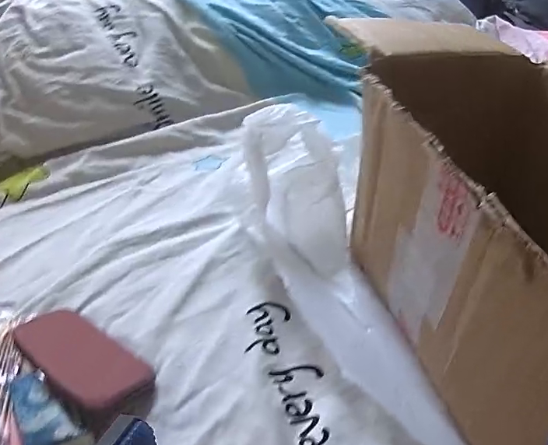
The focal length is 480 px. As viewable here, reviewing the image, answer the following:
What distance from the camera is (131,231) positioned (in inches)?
16.21

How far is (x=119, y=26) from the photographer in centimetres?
55.1

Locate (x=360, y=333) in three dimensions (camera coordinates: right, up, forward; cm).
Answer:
(5.8, -7.5, 31.4)

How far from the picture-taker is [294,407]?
28.5 centimetres

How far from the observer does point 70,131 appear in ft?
1.622

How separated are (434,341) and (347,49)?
19.05 inches

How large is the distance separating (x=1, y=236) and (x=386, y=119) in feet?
1.235

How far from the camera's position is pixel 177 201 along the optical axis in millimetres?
447

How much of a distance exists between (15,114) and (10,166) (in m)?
0.060

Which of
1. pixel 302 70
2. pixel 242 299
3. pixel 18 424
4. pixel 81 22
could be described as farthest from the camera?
pixel 302 70

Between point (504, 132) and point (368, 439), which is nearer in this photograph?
point (368, 439)

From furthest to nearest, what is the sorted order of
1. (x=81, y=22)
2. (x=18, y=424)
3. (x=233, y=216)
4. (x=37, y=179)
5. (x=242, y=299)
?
1. (x=81, y=22)
2. (x=37, y=179)
3. (x=233, y=216)
4. (x=242, y=299)
5. (x=18, y=424)

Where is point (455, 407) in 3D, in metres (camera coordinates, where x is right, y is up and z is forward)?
(0.108, -0.110, 0.257)

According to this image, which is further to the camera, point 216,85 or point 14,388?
point 216,85

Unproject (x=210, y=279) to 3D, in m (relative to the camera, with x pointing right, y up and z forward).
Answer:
(-0.050, -0.043, 0.369)

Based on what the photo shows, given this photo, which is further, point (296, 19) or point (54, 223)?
point (296, 19)

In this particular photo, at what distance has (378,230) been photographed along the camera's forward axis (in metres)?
0.307

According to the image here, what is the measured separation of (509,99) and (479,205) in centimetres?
20.9

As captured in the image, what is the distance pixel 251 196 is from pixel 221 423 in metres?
0.165

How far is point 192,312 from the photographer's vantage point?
1.131ft

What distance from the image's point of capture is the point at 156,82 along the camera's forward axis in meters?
0.536

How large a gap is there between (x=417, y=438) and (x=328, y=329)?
0.090 meters

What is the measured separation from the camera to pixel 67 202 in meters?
0.456
